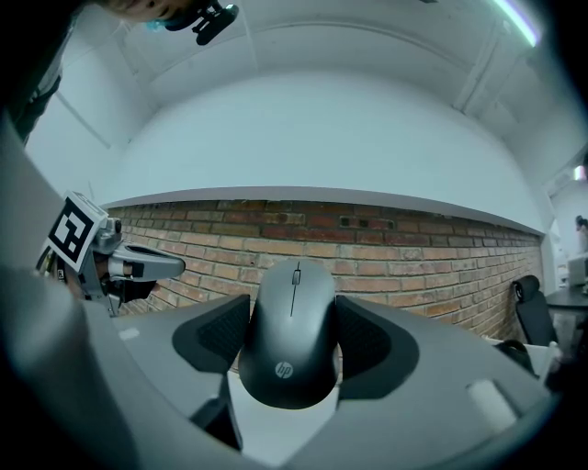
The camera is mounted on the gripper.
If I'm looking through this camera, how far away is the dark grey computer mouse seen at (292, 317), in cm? About 7.4 cm from the camera.
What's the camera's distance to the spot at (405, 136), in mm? That's 467 mm.
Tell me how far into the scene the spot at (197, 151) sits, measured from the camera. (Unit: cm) Depth: 53.2 cm.
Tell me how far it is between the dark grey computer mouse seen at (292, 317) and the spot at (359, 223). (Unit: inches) Roughly 19.9 in.
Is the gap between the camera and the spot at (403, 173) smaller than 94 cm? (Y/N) Y.
